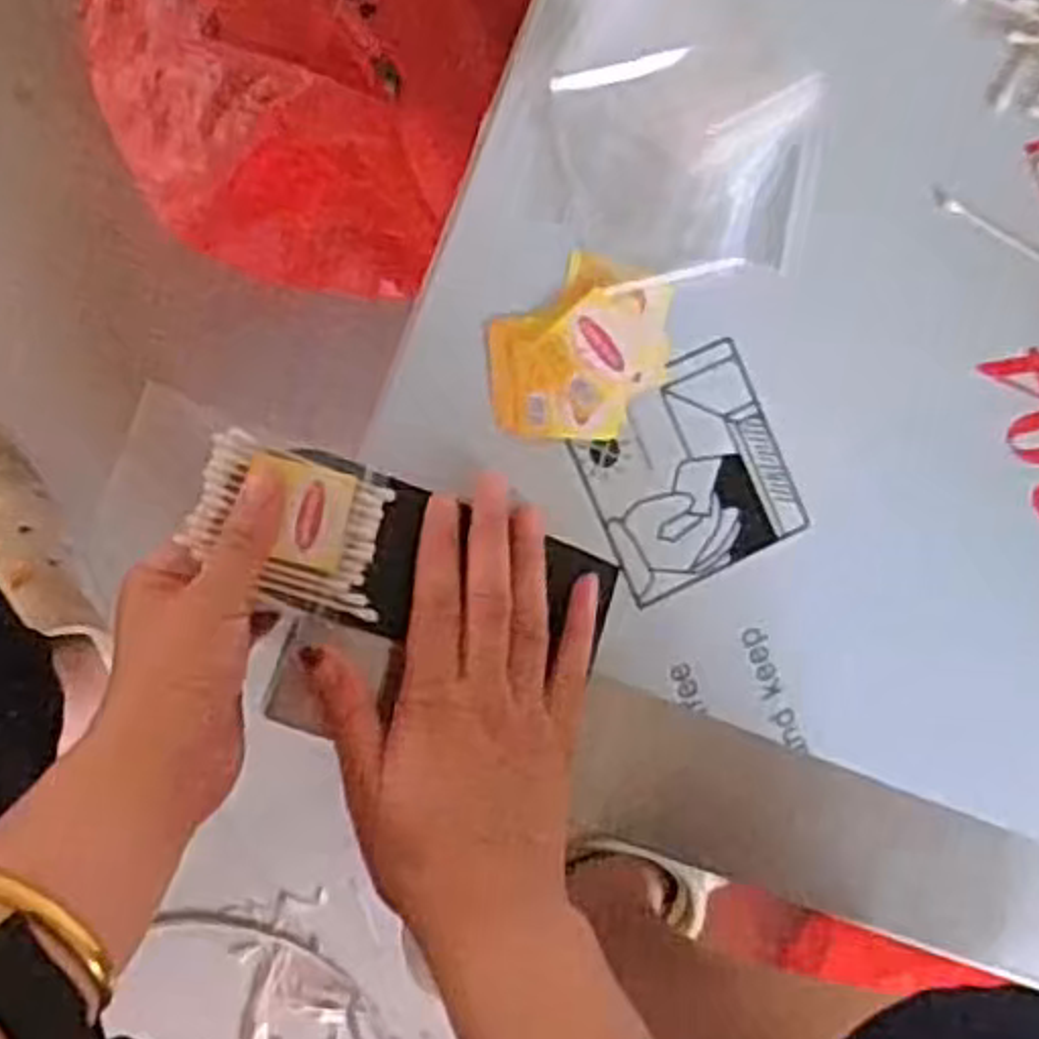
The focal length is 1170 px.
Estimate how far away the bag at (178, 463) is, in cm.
46.1
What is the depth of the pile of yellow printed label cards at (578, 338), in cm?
50.2
